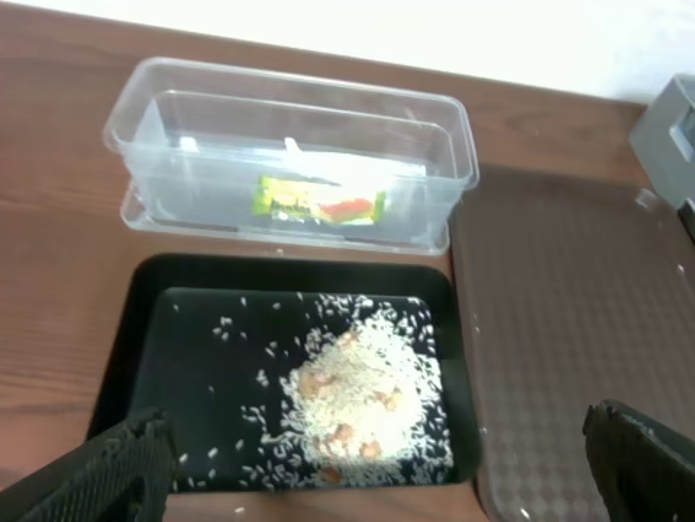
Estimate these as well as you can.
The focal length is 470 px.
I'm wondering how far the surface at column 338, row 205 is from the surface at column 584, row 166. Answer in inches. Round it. 15in
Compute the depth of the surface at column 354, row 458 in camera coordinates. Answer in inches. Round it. 14in
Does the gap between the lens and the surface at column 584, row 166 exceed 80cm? no
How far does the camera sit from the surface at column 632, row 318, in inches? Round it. 18in
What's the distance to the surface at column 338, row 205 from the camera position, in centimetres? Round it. 44cm
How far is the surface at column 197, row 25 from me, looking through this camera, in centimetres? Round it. 67cm
